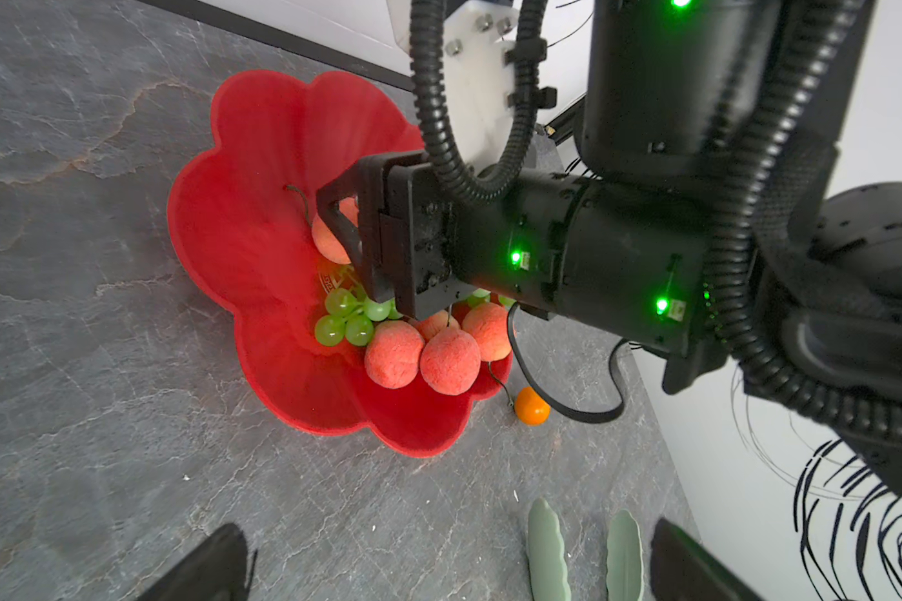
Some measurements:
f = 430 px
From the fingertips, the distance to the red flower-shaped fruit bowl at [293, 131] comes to 27.6 cm.
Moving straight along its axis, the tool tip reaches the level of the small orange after 24.5 cm.
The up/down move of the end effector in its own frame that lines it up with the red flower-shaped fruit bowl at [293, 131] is 4.8 cm up.
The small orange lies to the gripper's right.
